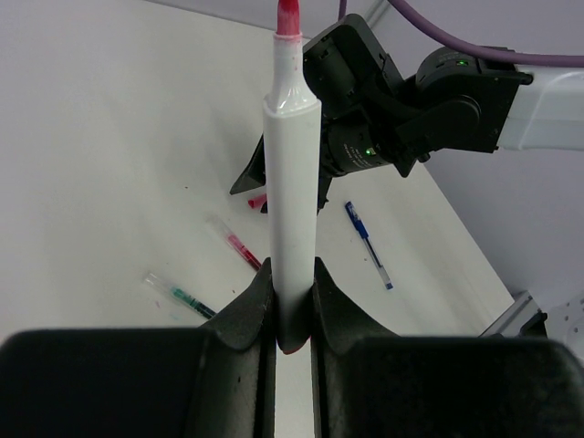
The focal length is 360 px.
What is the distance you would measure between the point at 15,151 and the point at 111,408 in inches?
16.07

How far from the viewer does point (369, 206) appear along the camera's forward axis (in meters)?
0.602

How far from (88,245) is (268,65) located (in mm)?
475

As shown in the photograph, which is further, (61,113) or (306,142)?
(61,113)

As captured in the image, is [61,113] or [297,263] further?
[61,113]

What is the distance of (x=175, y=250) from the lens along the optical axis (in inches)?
14.85

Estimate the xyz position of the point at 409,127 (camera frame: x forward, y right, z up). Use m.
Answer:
(0.263, 0.082, 0.069)

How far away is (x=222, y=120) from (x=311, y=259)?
0.454m

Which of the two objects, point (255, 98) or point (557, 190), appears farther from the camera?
point (557, 190)

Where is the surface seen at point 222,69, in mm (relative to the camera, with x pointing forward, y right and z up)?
(578, -122, 245)

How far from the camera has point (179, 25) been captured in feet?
1.895

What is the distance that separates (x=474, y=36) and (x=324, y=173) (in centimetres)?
62.0

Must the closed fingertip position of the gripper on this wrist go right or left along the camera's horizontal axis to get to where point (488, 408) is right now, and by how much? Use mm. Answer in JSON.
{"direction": "right", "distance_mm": 18}

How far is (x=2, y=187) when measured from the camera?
0.318 metres

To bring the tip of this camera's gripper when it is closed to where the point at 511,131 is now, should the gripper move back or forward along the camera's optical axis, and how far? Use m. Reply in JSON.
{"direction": "forward", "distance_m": 0.101}

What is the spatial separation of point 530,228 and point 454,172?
0.644 feet

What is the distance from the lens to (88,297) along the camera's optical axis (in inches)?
12.22

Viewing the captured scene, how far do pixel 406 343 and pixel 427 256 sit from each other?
24.79 inches

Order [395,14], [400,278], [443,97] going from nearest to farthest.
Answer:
1. [443,97]
2. [400,278]
3. [395,14]

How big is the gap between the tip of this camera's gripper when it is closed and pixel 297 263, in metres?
0.050

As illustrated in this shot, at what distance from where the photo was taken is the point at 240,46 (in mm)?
642

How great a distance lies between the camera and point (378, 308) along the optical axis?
1.622 ft

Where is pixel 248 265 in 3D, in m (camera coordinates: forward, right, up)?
(0.416, -0.057, -0.052)

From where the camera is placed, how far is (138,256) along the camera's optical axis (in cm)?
35.2

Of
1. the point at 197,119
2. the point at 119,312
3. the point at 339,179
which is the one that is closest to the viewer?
the point at 119,312

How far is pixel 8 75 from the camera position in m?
0.375

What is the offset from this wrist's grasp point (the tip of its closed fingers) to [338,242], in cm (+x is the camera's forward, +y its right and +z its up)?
(36.8, 6.0, -1.3)
